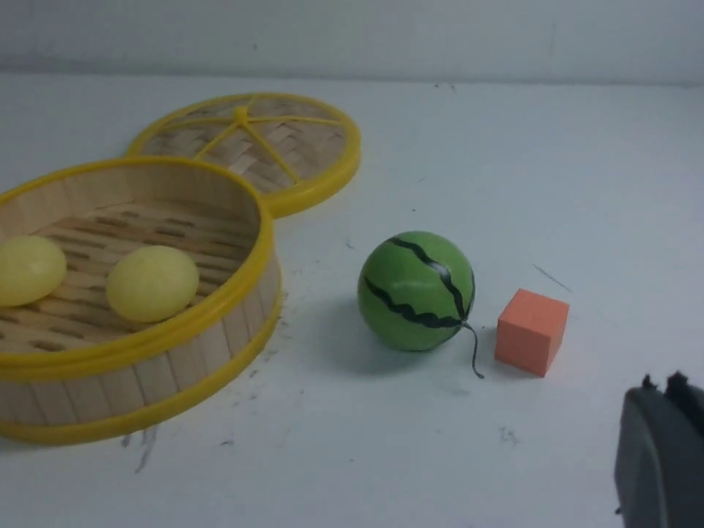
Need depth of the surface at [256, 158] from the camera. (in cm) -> 61.3 cm, roughly.
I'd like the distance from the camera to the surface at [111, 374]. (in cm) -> About 37.7 cm.
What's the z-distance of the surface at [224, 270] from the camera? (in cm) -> 48.1 cm from the camera.
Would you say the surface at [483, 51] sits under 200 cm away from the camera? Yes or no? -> Yes
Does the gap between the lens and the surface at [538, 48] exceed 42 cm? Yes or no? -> Yes
